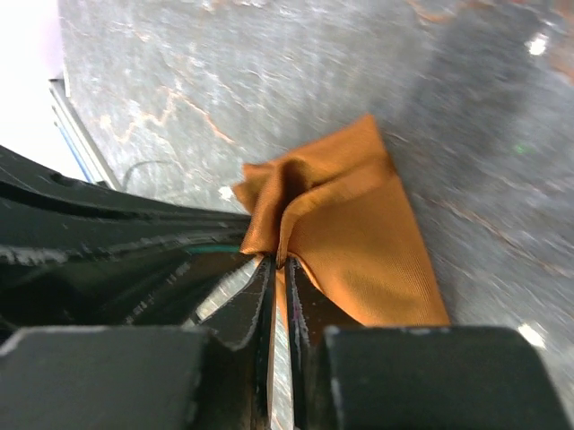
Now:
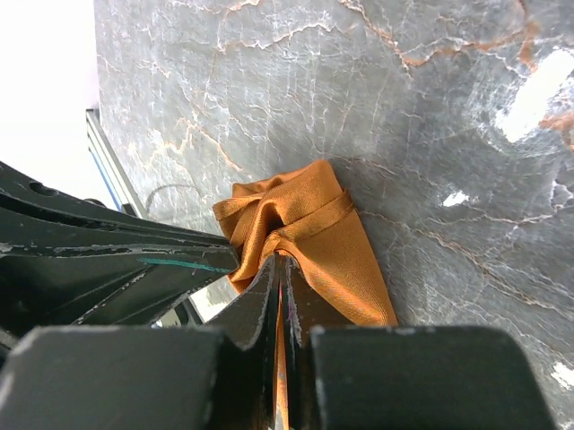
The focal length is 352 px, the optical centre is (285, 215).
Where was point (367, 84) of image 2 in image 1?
[378, 44]
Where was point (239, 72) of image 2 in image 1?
[230, 33]
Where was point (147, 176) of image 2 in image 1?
[124, 150]
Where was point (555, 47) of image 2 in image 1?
out of view
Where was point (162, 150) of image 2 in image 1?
[141, 123]
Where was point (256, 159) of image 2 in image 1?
[248, 129]
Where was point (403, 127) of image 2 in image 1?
[418, 90]
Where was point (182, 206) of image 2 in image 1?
[164, 182]
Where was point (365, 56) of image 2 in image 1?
[376, 13]
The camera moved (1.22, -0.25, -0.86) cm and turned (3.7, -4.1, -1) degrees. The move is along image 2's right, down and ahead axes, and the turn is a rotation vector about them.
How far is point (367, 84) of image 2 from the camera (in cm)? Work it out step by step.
Match in image 1: (378, 44)
Lens distortion: small
With the camera's turn undone = (378, 44) rotated by (-3.7, 4.1, 1) degrees = (405, 70)
Shift in x = 405 - 367 = 38 px
Pixels from centre = 405 - 285 = 120 px
Depth = (focal length * move right - pixels from centre * move ahead) / shift = (352 * 1.22 - 120 * (-0.86)) / 38 = (429.44 - (-103.2)) / 38 = 532.64 / 38 = 14.0 cm
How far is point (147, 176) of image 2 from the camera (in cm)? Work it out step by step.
Match in image 1: (124, 150)
Lens distortion: small
With the camera's turn undone = (124, 150) rotated by (-3.7, 4.1, 1) degrees = (156, 172)
Shift in x = 156 - 147 = 9 px, too small to triangulate
Depth ≈ 38.7 cm
